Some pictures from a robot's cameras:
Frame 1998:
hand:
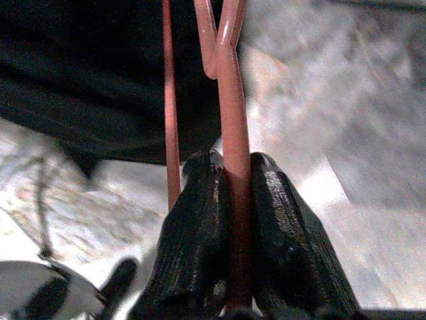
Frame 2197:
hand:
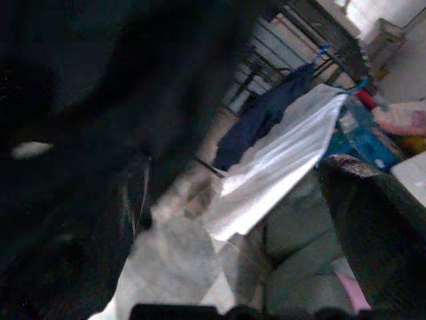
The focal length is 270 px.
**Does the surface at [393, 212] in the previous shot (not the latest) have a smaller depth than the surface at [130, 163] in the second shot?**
no

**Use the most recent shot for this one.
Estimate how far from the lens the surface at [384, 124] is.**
117.1 centimetres

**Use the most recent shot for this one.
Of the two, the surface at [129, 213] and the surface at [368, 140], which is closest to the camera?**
the surface at [129, 213]

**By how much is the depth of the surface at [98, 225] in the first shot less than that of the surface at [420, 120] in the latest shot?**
26.8 centimetres

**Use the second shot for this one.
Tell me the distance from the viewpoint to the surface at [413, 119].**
111.3 centimetres

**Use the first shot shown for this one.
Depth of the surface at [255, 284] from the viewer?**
6.6 centimetres

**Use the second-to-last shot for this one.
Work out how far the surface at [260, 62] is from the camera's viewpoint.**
102.6 centimetres

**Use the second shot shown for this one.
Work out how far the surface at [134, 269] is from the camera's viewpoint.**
86.6 centimetres

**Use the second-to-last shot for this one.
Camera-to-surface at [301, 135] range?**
86.8 centimetres

